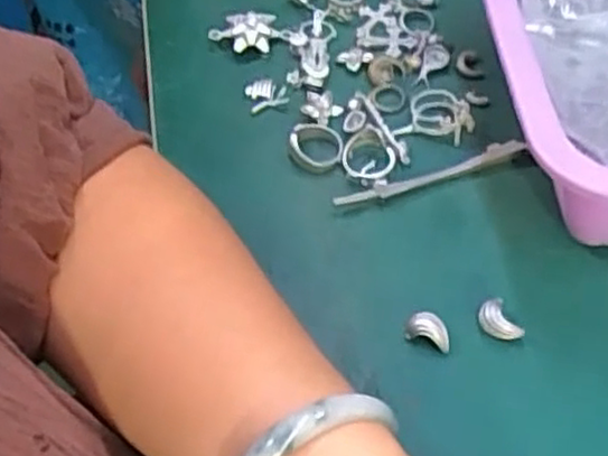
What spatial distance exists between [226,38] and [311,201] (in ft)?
0.380

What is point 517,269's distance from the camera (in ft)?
1.170

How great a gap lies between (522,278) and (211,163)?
0.162 meters

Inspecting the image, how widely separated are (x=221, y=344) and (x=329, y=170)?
0.469 feet

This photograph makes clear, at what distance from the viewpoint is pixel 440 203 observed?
37.7 centimetres

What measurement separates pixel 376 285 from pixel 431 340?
0.130ft

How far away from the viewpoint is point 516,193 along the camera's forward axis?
0.379m

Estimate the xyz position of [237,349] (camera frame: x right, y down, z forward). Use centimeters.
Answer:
(-2.3, 4.1, 27.2)

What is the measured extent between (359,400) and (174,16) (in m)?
0.282

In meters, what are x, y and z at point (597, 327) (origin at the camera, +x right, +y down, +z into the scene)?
(0.126, 0.043, 0.339)

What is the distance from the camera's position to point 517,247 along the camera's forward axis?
14.30 inches

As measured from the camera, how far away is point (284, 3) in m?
0.462

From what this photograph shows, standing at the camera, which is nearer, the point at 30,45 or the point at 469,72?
the point at 30,45

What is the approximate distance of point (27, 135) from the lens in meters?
0.276

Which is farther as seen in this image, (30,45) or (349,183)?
(349,183)

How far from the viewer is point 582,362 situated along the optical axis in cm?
33.2

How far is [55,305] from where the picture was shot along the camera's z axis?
11.62 inches

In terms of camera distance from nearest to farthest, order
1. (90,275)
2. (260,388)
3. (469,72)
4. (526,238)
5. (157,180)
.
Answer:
(260,388) < (90,275) < (157,180) < (526,238) < (469,72)

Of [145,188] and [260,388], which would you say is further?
[145,188]

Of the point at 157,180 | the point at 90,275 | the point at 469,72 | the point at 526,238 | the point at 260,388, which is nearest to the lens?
the point at 260,388

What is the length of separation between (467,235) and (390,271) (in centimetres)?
4.0

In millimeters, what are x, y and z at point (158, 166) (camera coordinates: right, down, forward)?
(-59, -25, 329)

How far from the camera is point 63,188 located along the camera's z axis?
0.948ft
